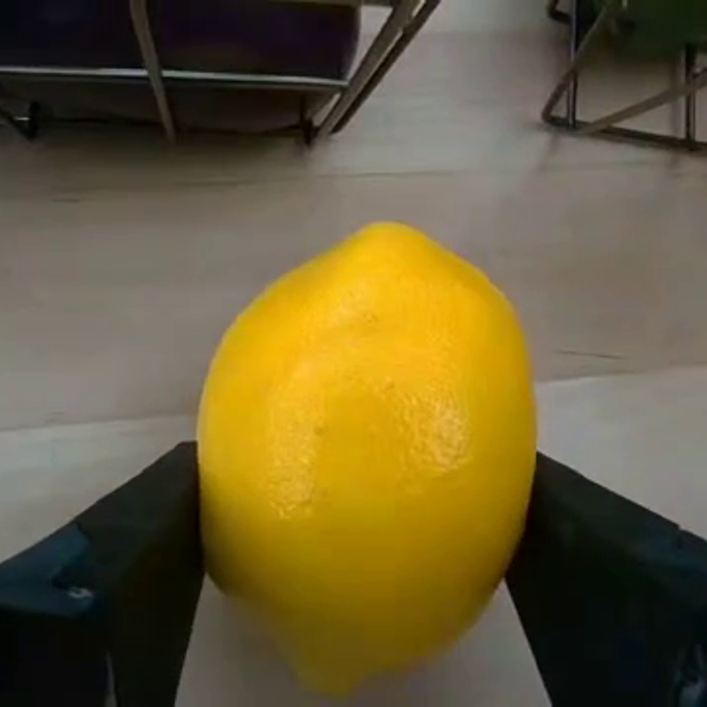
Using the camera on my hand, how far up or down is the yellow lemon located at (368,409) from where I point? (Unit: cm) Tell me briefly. Go 2.3 centimeters up.
